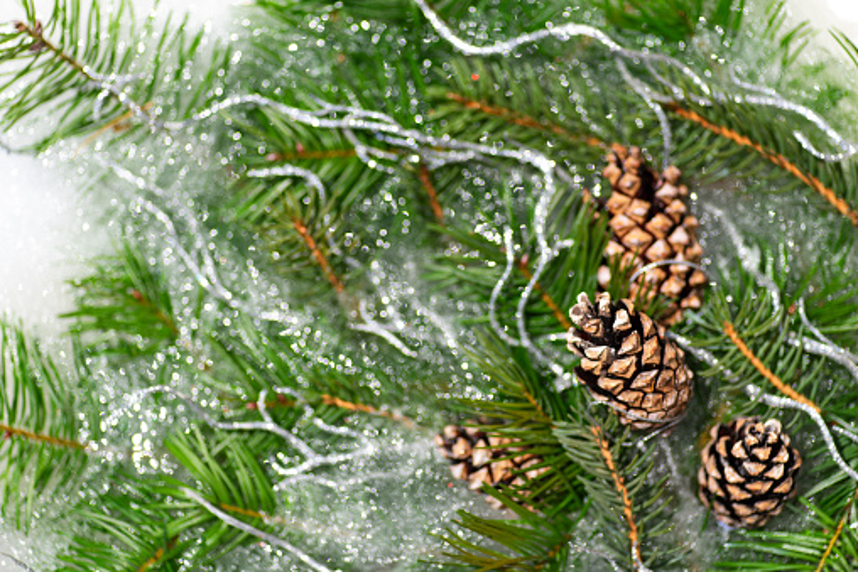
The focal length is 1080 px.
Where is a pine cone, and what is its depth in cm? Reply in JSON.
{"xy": [652, 232], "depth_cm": 33.0}
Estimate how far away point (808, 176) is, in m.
0.328
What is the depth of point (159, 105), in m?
0.353
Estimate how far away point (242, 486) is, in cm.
34.0
